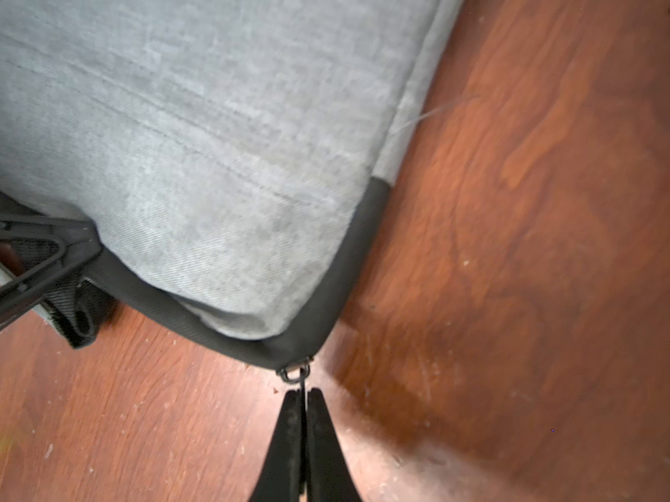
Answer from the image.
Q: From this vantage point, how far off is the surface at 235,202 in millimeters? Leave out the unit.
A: 90
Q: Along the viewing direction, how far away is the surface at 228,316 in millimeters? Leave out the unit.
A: 96
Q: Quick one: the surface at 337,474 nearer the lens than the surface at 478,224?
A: Yep
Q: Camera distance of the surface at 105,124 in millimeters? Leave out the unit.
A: 100
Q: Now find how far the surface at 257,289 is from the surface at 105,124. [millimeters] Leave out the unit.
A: 85
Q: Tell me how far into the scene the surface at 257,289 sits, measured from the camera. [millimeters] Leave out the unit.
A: 93
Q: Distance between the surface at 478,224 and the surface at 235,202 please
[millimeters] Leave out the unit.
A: 80
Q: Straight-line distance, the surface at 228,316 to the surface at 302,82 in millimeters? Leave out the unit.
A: 76
